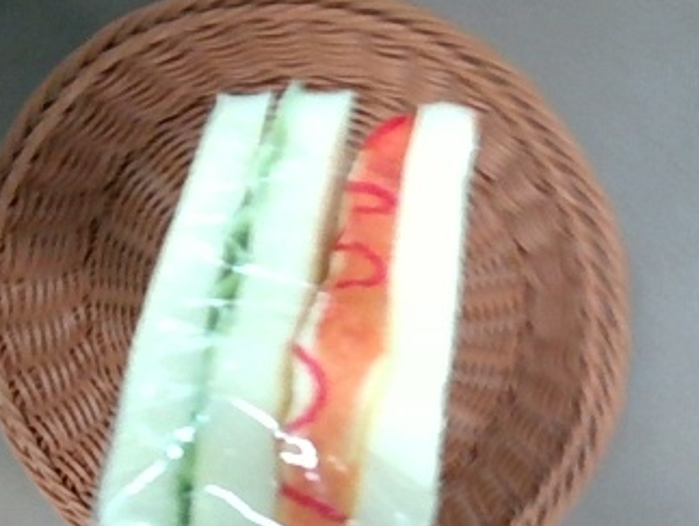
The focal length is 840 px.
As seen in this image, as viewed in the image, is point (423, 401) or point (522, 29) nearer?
point (423, 401)

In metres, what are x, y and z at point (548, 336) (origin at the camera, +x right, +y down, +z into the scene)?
(0.089, 0.033, 0.376)

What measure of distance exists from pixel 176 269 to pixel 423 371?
0.045 meters

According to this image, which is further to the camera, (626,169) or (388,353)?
(626,169)

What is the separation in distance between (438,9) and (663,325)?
17.9cm

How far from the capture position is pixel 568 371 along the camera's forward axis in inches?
14.22

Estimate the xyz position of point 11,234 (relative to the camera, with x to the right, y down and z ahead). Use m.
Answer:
(-0.154, -0.012, 0.384)

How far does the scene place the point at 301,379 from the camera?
126 millimetres

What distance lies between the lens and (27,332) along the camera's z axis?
40.4cm

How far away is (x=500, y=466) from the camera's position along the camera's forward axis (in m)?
0.389

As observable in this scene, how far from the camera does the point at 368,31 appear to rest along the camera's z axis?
1.124ft

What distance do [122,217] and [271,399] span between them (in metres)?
0.306

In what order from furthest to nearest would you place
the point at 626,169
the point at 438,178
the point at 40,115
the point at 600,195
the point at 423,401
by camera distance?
the point at 626,169, the point at 40,115, the point at 600,195, the point at 438,178, the point at 423,401

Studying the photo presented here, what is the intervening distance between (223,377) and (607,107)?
0.299 meters

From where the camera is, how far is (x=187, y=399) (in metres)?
0.127

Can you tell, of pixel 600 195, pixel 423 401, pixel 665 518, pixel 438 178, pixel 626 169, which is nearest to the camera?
pixel 423 401

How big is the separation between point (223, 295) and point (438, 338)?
1.41 inches

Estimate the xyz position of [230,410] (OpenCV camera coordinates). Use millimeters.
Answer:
(-18, 22, 124)

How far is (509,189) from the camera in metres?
0.371

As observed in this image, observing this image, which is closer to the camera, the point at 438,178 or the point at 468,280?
the point at 438,178

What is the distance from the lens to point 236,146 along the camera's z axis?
0.527ft

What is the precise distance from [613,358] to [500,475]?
8.2cm

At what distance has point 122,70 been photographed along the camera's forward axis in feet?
1.177
